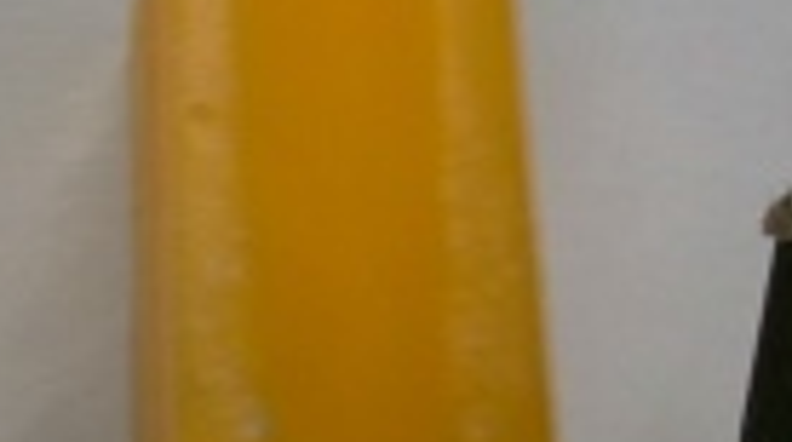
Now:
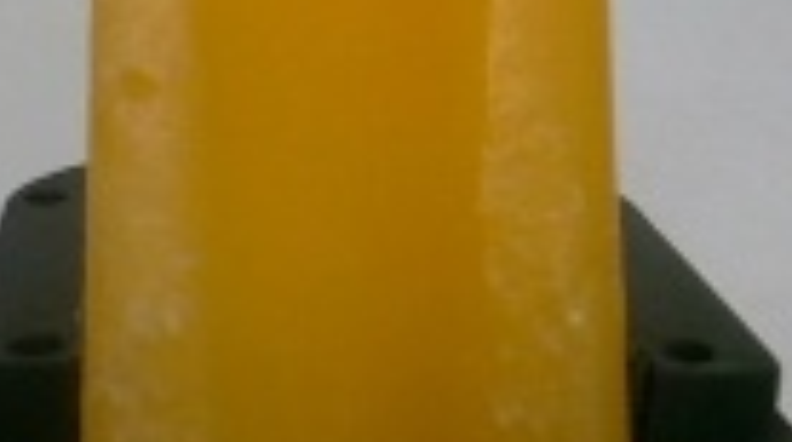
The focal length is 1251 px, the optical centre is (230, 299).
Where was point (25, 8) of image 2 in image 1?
out of view
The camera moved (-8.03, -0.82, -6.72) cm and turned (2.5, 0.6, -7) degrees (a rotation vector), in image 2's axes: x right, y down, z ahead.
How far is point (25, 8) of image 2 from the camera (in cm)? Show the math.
Match in image 1: out of view, so can't triangulate
Depth by eye ≈ 23.0 cm
